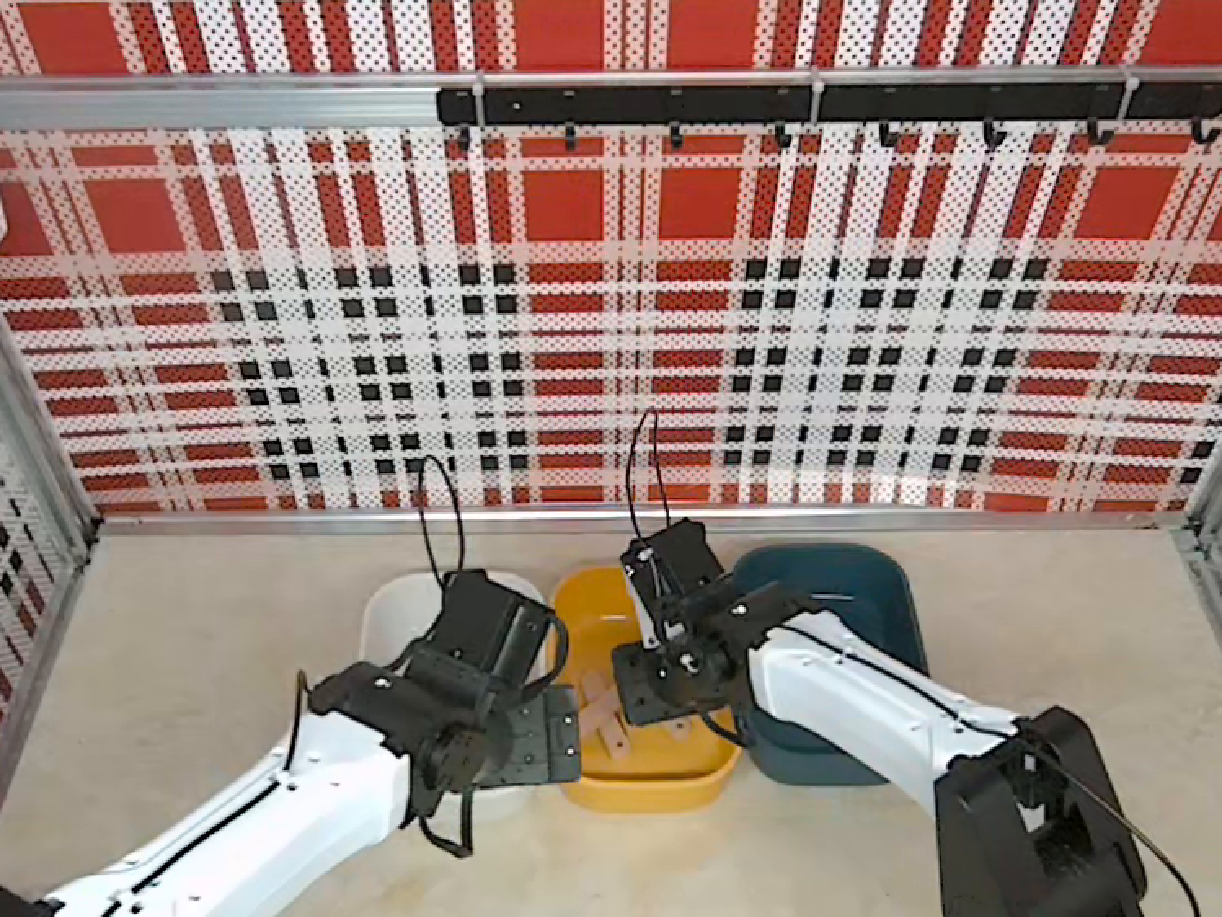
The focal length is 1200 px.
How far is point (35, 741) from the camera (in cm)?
107.8
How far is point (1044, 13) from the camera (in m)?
0.89
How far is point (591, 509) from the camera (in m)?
1.30
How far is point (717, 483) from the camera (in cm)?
128.4
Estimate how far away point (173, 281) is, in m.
1.07
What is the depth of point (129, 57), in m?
0.91
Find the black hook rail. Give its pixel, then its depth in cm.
(780, 105), 90.6 cm
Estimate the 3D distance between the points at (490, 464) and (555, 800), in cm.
40.5
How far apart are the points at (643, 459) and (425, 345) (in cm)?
26.1
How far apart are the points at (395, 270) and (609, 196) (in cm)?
20.4
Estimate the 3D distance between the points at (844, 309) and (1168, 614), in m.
0.44
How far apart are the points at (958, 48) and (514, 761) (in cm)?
63.4
